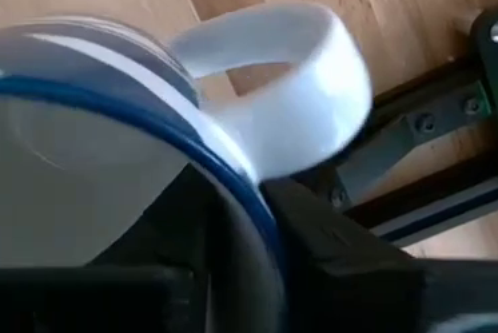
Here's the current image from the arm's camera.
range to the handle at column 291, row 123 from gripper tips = 0.9 in
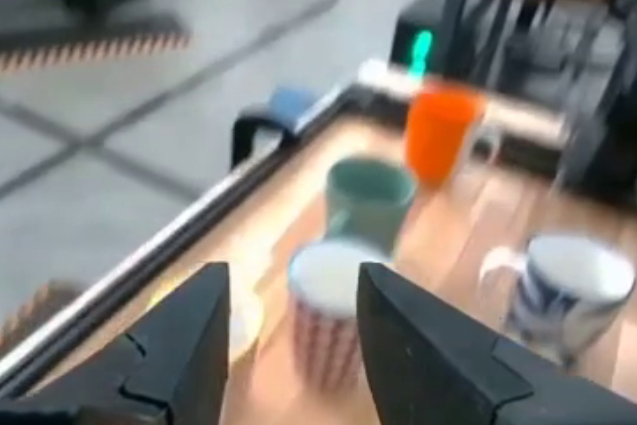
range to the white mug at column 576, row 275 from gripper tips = 17.2 in
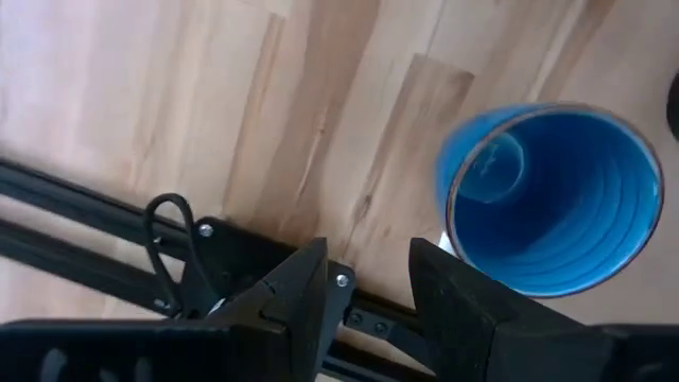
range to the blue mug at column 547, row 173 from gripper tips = 6.6 in
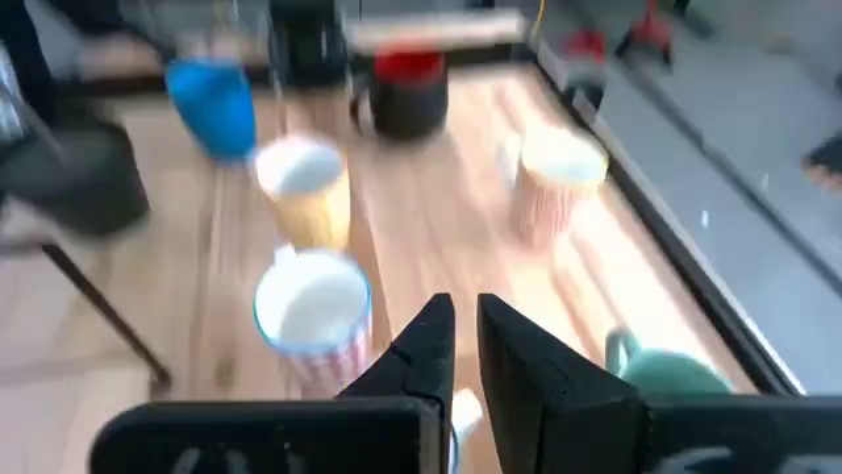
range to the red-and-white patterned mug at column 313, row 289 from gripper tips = 10.2 in
